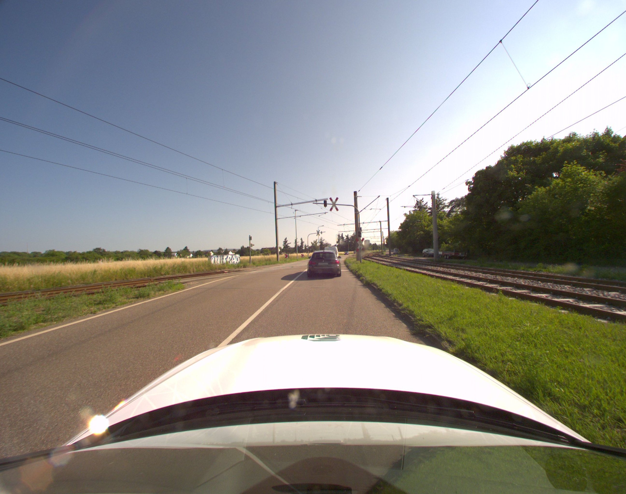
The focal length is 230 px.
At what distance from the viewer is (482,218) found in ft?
92.6

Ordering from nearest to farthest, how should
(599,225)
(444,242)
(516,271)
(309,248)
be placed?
(516,271) → (599,225) → (444,242) → (309,248)

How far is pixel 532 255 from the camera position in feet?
65.1

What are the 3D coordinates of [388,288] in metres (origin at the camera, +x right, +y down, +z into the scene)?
(2.18, 1.31, 7.16)

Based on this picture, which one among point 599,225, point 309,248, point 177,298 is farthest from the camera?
point 309,248

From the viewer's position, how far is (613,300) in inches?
214

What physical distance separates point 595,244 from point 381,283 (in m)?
17.9

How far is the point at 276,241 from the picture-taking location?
101 ft

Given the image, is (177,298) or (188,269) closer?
(177,298)

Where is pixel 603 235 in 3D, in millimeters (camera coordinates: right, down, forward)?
(18454, -621, 15122)

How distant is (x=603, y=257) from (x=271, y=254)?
103 ft

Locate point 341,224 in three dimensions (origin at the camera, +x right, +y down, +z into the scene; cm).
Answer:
(558, -463, 5337)

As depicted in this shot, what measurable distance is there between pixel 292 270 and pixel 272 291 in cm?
914

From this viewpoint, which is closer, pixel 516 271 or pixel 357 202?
pixel 516 271

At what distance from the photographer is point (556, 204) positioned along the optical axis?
651 inches

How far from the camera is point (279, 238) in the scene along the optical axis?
30.9 metres

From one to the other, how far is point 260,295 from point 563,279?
12264 mm

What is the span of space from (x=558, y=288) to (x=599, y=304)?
2.28 metres

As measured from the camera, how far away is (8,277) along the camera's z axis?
34.3 ft

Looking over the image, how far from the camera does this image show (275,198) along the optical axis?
31140mm

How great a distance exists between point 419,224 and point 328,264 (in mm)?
46764

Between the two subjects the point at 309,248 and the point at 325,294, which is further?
the point at 309,248

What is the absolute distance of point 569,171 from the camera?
678 inches
